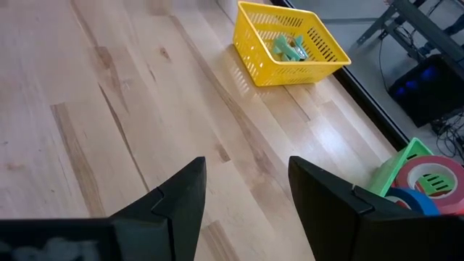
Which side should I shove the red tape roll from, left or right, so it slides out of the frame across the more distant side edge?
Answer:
right
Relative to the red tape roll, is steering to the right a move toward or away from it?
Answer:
toward
